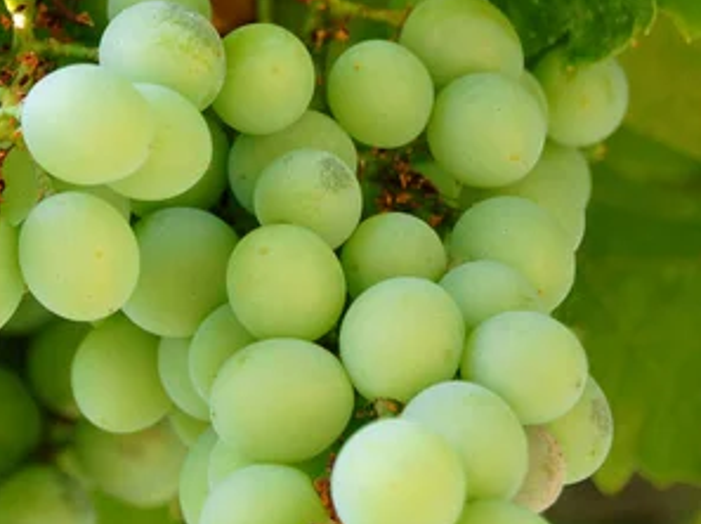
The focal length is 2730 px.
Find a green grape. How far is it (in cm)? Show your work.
Location: (282, 400)
Opposite edges: (211, 404), (352, 395)
Span in pixels = sqrt((352 - 211)^2 + (404 - 395)^2) = 141 px
Physical span: about 1.7 cm
Depth = focal length * physical span / span in pixels = 2730 * 1.7 / 141 = 32.9 cm
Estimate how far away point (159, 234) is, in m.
0.347
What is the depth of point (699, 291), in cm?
45.3
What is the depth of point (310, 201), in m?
0.338
